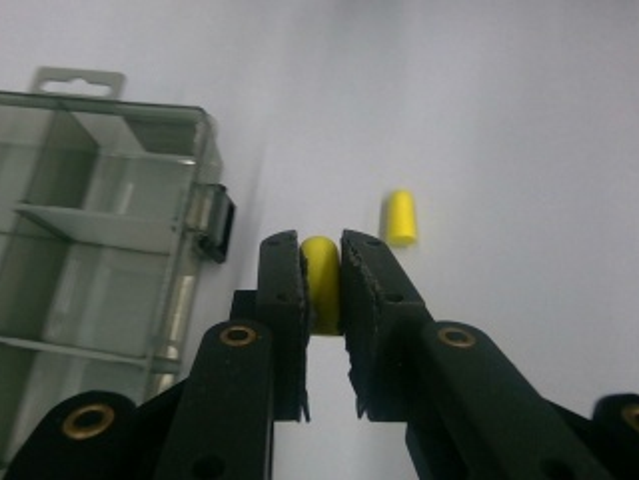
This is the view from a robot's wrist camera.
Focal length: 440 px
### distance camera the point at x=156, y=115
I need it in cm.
I'd say 17.0 centimetres.

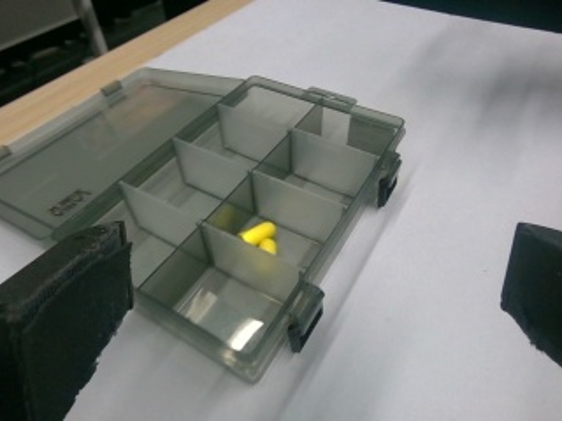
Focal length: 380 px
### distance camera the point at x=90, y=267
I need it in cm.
I'd say 6.9 centimetres.

